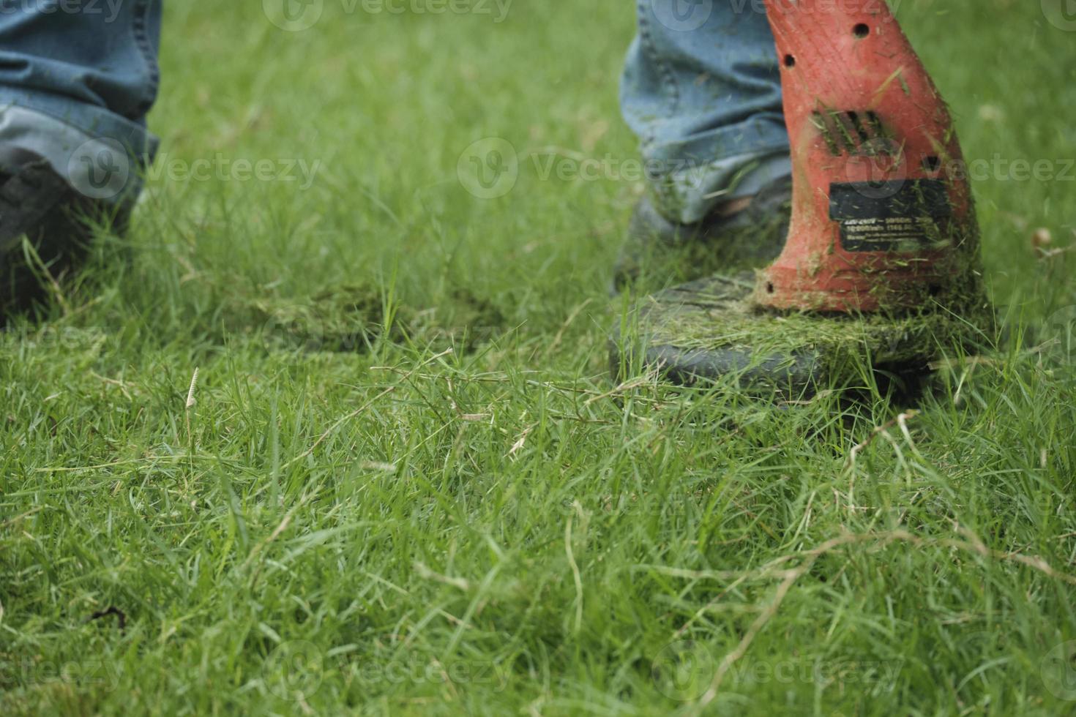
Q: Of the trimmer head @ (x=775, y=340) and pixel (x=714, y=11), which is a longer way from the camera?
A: pixel (x=714, y=11)
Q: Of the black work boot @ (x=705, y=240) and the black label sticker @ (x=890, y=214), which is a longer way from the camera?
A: the black work boot
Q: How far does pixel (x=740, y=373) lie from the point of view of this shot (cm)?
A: 92.8 cm
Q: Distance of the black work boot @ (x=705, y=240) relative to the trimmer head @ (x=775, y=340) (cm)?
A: 27.4 cm
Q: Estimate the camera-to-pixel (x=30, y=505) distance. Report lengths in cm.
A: 87.0 cm
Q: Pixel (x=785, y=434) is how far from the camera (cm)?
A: 90.9 cm
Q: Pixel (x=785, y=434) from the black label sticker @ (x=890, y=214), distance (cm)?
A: 16.6 cm
